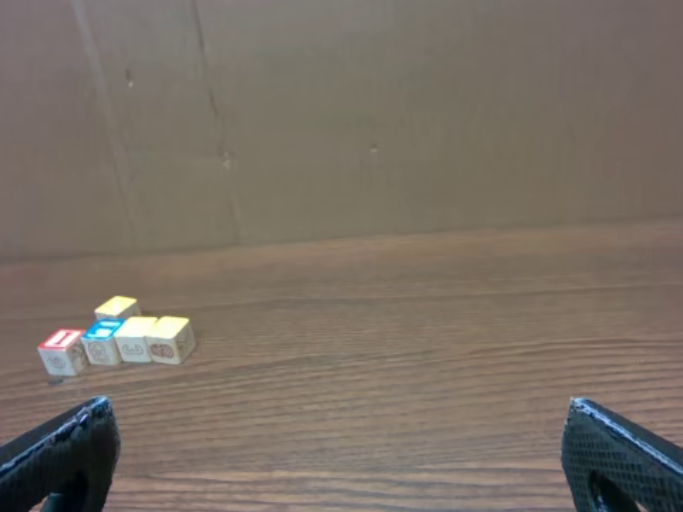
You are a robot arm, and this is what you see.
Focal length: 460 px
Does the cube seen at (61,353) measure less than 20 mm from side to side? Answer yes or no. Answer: No
